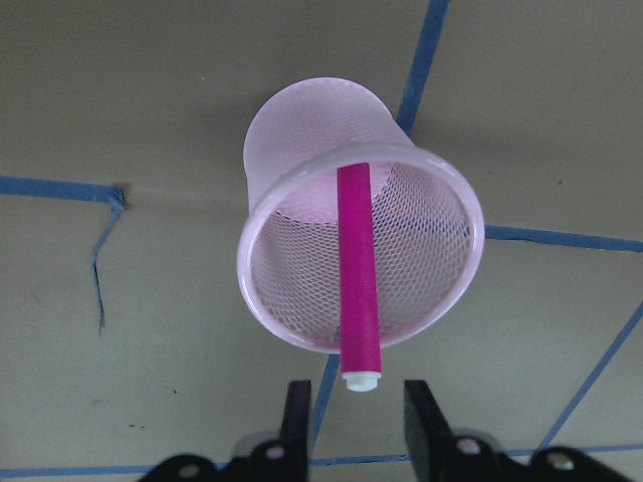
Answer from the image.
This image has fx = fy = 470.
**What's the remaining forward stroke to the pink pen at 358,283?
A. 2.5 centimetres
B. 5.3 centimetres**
A.

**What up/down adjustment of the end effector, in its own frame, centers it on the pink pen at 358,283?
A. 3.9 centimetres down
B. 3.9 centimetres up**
B.

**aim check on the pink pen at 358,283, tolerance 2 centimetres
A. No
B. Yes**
A.

